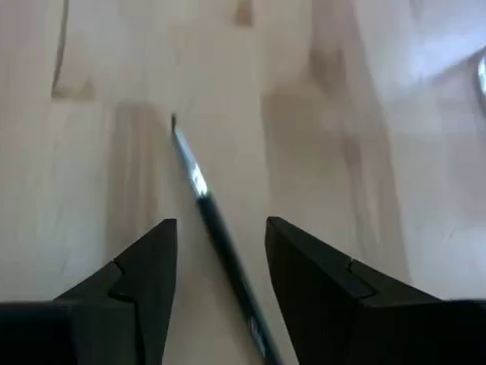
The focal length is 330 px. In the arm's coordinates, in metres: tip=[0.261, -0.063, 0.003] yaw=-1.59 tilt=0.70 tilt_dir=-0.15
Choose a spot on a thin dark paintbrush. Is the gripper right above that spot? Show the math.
Thin dark paintbrush: at (214, 228)
Going straight down, the gripper lands at: (219, 245)
Error right in the image ≈ -0.002 m
Error up in the image ≈ 0.007 m
Image right, in the arm's axes = (cos(yaw), sin(yaw)) = (cos(-1.59), sin(-1.59)) = (-0.019, -1.000)
Image up, in the arm's axes = (-sin(yaw), cos(yaw)) = (1.000, -0.019)
Move = error right × image right + error up × image up = -0.002 × (-0.019, -1.000) + 0.007 × (1.000, -0.019) = (0.007, 0.002) m
New position = tip + move = (0.261, -0.063) + (0.007, 0.002) = (0.268, -0.061) m
Length of the move = √(0.007² + 0.002²) = 0.007 m
Lined up (within 0.02 m)? 0.007 < 0.02, so yes
